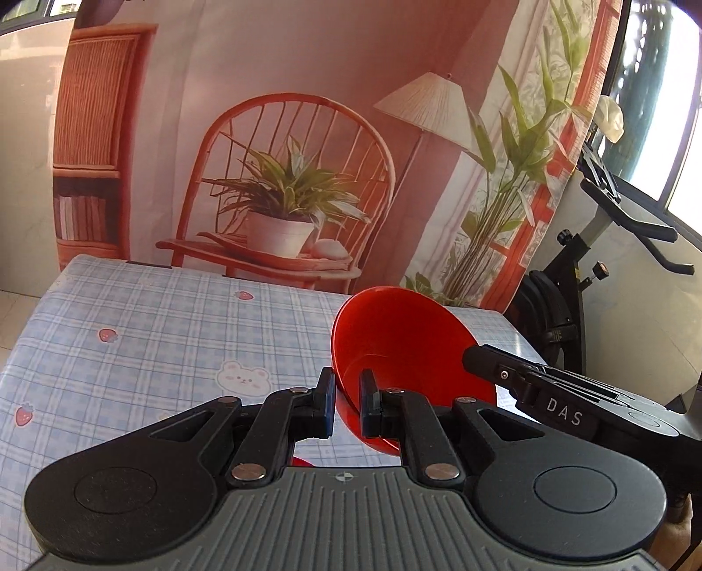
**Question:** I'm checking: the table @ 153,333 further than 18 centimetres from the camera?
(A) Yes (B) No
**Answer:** A

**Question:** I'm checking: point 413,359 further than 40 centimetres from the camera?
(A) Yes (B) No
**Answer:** B

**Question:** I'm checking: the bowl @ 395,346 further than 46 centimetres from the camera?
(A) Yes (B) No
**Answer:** B

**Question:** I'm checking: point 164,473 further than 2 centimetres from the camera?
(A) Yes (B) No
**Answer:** A

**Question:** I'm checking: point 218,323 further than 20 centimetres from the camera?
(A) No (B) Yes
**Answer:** B

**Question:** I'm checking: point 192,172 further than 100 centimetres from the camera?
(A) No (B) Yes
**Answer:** A

